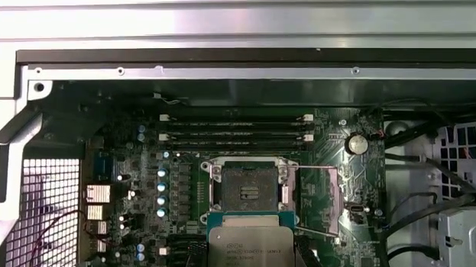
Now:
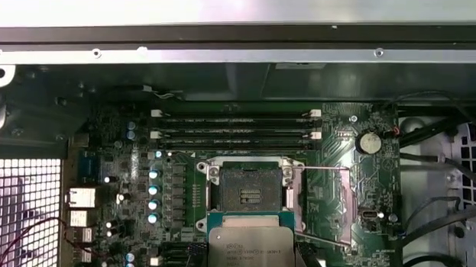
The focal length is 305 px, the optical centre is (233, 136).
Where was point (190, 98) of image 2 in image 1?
[195, 104]
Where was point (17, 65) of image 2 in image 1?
[53, 81]
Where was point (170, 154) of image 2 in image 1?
[177, 154]
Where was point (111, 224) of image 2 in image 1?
[123, 218]
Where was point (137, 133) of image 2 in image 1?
[146, 135]
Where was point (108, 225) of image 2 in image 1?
[121, 218]
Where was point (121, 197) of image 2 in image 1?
[133, 193]
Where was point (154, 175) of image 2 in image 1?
[162, 173]
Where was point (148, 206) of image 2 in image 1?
[157, 201]
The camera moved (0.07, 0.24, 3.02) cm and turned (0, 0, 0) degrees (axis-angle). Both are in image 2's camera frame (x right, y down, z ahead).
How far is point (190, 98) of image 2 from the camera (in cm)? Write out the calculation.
Match in image 1: (195, 104)
Lens distortion: small
Without the rotation = (195, 104) rotated by (0, 0, 0) degrees = (195, 104)
Parallax in y = 104 − 98 = 6 px, too small to triangulate
Estimated depth ≈ 29.4 cm
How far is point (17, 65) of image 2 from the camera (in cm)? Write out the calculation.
Match in image 1: (53, 81)
Lens distortion: small
Without the rotation = (53, 81) rotated by (0, 0, 0) degrees = (53, 81)
Parallax in x = 53 − 17 = 36 px
Pixels from centre = 53 − 233 = -180 px
Depth = (focal length × move right − pixels from centre × move ahead) ÷ parallax = (305 × 0.07 − (-180) × 3.02) ÷ 36 = (21.35 − (-543.6)) ÷ 36 = 564.95 ÷ 36 = 15.7 cm
